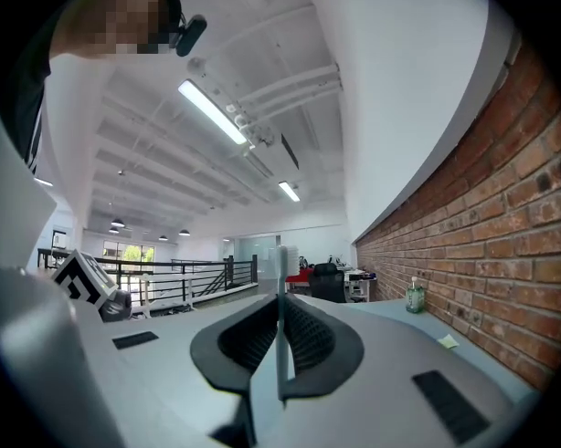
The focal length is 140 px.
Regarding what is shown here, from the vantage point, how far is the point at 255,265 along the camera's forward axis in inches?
213.93

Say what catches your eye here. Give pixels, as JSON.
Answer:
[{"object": "toothbrush", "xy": [278, 274]}]

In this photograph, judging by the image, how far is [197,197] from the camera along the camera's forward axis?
4.927 metres

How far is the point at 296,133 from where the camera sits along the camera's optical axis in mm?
2370

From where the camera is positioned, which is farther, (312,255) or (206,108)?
(312,255)

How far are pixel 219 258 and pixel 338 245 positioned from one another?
4.555m

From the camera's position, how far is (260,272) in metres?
5.560

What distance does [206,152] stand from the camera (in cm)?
279.3

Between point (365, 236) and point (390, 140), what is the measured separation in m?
2.233

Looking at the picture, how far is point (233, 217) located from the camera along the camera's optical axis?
6098 mm

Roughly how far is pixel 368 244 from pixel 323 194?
2946 mm

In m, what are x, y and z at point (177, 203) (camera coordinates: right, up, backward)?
(-4.418, 0.910, -5.132)

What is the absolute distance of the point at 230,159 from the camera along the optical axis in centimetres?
313.6

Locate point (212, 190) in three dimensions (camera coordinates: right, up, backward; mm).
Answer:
(-2304, 1148, -4348)

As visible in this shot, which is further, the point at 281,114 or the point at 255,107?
the point at 281,114

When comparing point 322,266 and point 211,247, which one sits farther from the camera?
point 211,247

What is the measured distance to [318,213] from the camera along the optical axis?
4.819m

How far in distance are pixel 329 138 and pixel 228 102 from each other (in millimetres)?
1911
